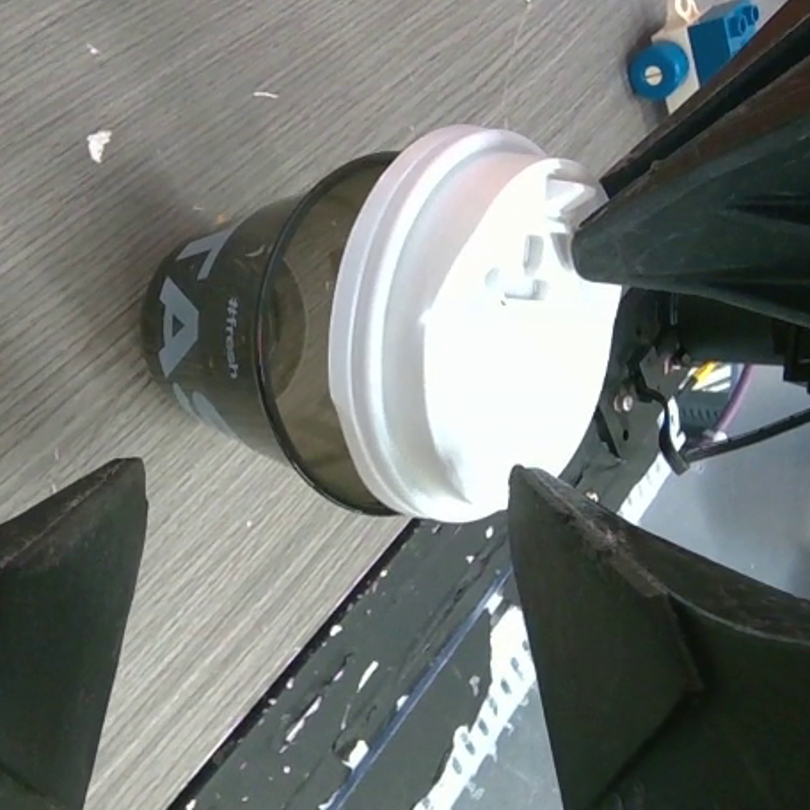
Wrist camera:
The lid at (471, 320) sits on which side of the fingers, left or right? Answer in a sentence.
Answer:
With the gripper as reference, the lid at (471, 320) sits to the right.
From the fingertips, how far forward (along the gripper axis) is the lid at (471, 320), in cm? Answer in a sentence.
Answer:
The fingertips would draw even with the lid at (471, 320) after a forward move of 2.6 centimeters.
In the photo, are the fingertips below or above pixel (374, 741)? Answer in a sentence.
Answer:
In the photo, the fingertips are above pixel (374, 741).
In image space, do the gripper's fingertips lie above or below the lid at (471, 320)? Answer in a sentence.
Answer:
In the picture, the gripper's fingertips are below the lid at (471, 320).
